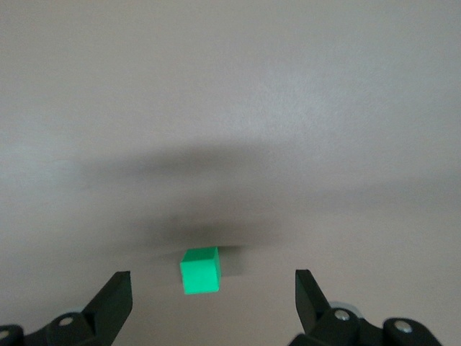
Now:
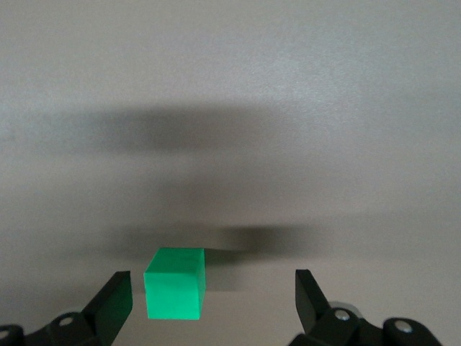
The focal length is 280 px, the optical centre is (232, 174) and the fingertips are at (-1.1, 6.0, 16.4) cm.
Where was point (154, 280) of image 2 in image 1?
[187, 267]
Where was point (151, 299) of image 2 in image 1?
[186, 279]
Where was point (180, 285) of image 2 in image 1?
[204, 270]
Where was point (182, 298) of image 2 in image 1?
[206, 278]
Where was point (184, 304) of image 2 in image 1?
[207, 282]
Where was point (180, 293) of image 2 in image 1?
[204, 275]
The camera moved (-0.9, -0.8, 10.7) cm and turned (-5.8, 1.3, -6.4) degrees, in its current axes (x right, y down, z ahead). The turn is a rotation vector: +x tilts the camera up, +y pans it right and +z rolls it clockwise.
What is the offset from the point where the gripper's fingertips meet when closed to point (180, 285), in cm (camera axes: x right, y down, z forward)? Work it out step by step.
Same point in image 1: (204, 270)
Lens distortion: small
Without the rotation = (204, 270) rotated by (5.8, -1.3, 6.4) degrees = (190, 236)
Disparity in y = 236 − 285 = -49 px
Pixels from centre = 236 − 174 = 62 px
Depth = (focal length × move down − pixels from centre × move ahead) ÷ disparity = (280 × (-0.8) − 62 × 10.7) ÷ (-49) = (-224 − 663.4) ÷ (-49) = -887.4 ÷ (-49) = 18.1 cm
Right of the camera = (x − centre x) × depth ÷ focal length = (180 − 232) × 18.1 ÷ 280 = -3.4 cm
Down from the camera = (y − centre y) × depth ÷ focal length = (285 − 174) × 18.1 ÷ 280 = 7.2 cm
From the fingertips = (right, down, depth) − fingertips = (-3.4, 7.2, 18.1) − (-1.1, 6.0, 16.4) = (-2.3, 1.2, 1.7) cm
Between the fingers? no
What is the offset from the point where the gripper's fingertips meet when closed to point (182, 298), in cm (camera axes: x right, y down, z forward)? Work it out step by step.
Same point in image 1: (206, 278)
Lens distortion: small
Without the rotation = (206, 278) rotated by (5.8, -1.3, 6.4) degrees = (191, 243)
Disparity in y = 243 − 298 = -55 px
Pixels from centre = 243 − 174 = 69 px
Depth = (focal length × move down − pixels from centre × move ahead) ÷ disparity = (280 × (-0.8) − 69 × 10.7) ÷ (-55) = (-224 − 738.3) ÷ (-55) = -962.3 ÷ (-55) = 17.5 cm
Right of the camera = (x − centre x) × depth ÷ focal length = (182 − 232) × 17.5 ÷ 280 = -3.1 cm
Down from the camera = (y − centre y) × depth ÷ focal length = (298 − 174) × 17.5 ÷ 280 = 7.8 cm
From the fingertips = (right, down, depth) − fingertips = (-3.1, 7.8, 17.5) − (-1.1, 6.0, 16.4) = (-2.0, 1.8, 1.1) cm
Between the fingers? no
